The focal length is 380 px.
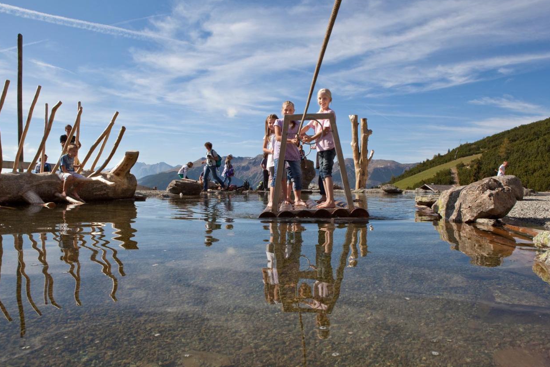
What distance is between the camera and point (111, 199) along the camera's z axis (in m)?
11.3

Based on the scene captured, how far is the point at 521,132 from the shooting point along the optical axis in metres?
68.6

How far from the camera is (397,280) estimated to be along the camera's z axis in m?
2.64

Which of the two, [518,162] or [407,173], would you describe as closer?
[518,162]

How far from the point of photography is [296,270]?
2.86m

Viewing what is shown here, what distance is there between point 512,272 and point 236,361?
7.81ft

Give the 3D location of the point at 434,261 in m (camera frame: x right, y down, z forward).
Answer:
(1.38, 0.67, 3.24)

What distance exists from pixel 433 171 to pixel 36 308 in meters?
72.0

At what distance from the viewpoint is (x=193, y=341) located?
5.52ft

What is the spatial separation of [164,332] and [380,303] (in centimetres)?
119

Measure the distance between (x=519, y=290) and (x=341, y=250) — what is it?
5.13 ft

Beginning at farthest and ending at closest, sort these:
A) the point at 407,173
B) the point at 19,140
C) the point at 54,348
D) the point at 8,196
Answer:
the point at 407,173
the point at 19,140
the point at 8,196
the point at 54,348

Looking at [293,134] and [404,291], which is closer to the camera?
[404,291]

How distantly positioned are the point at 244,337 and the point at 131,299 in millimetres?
833

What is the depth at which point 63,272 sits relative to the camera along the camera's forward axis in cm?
269

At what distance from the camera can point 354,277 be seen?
2.67m

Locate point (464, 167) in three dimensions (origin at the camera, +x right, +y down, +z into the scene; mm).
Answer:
(29412, -2460, 58359)

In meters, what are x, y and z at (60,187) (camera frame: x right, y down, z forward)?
(-5.51, 0.11, 9.71)

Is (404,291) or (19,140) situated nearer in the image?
(404,291)

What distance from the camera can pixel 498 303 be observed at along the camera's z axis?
219 centimetres

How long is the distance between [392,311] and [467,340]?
0.40 metres

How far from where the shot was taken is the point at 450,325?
73.5 inches

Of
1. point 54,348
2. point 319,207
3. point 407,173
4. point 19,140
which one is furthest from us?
point 407,173
